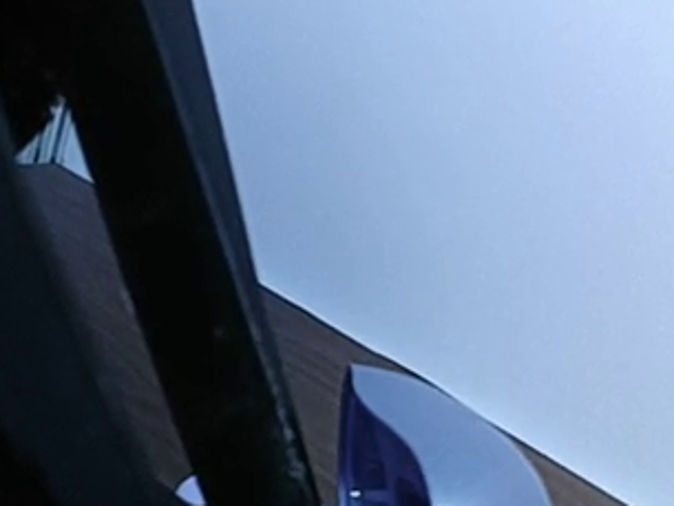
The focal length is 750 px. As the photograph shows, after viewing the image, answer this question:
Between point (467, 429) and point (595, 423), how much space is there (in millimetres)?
535

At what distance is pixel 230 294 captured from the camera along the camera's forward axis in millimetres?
64

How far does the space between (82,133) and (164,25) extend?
0.01 m

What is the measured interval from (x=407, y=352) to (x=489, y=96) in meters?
0.23

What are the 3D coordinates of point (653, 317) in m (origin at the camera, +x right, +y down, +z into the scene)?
(0.242, 0.046, 0.538)

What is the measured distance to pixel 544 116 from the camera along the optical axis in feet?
1.87

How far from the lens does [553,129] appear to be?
1.859 ft

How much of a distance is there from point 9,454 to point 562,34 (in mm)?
589

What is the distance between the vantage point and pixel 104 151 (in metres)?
0.06

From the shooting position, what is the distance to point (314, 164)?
26.30 inches

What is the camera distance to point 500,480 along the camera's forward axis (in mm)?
70

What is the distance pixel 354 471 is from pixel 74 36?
0.178 feet

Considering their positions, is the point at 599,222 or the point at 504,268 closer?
the point at 599,222

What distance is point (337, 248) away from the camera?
0.67m

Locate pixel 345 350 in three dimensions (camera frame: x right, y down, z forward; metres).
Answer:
(0.007, 0.079, 0.609)

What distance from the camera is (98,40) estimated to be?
0.06 meters

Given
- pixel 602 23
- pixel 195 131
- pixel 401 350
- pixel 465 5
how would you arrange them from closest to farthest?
pixel 195 131 → pixel 602 23 → pixel 465 5 → pixel 401 350

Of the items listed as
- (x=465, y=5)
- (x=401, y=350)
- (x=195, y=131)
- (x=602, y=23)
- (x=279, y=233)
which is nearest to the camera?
(x=195, y=131)

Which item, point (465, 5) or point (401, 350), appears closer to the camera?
point (465, 5)

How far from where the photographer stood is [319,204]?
0.67 m

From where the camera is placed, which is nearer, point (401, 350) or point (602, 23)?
point (602, 23)

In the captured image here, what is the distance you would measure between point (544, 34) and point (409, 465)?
0.55 meters

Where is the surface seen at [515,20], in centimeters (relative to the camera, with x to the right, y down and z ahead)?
(14.6, -18.5, 57.3)
